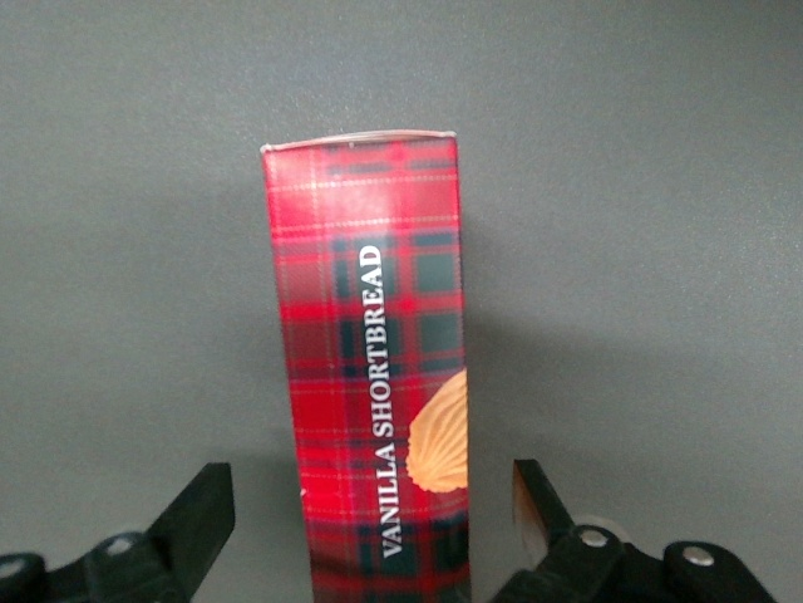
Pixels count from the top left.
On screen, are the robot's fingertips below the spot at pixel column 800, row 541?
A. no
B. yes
A
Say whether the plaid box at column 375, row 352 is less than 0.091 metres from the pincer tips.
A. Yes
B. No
A
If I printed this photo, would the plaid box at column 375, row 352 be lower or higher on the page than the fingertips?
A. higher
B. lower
A
